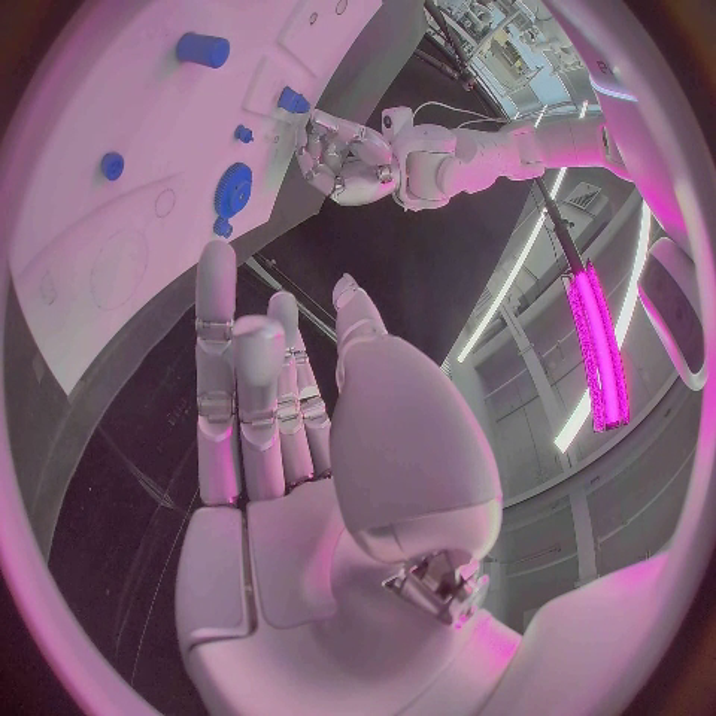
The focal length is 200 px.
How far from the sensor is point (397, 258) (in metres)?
1.020

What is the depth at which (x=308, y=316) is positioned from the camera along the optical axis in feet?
3.340

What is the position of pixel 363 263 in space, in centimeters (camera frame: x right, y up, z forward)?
(6.2, 39.5, 101.6)

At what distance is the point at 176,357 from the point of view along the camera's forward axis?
59.6 centimetres

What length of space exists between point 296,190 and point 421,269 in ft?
2.677

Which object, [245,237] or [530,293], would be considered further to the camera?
[530,293]

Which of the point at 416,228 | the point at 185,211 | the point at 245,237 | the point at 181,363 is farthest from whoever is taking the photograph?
the point at 416,228

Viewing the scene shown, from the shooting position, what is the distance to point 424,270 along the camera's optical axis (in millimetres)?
1042

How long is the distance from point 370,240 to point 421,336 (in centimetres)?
57.2

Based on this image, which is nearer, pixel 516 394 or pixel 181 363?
pixel 181 363

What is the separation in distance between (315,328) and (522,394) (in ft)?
8.220

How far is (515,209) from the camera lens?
0.839 metres

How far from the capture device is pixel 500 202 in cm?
83.3

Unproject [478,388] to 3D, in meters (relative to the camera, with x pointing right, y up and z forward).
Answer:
(1.765, -0.354, 2.470)

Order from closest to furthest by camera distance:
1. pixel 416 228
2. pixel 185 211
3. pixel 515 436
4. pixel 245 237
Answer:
pixel 185 211 → pixel 245 237 → pixel 416 228 → pixel 515 436

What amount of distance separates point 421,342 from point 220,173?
124.0cm

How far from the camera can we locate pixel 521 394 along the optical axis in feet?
6.368

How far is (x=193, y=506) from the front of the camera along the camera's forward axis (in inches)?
20.43

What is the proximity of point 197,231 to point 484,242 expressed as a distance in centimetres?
129.0

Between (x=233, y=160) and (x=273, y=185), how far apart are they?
5.62 inches

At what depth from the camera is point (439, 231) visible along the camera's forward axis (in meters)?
0.942

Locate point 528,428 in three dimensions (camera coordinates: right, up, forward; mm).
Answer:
(2028, -659, 1715)

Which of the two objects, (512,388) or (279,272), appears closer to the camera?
(279,272)
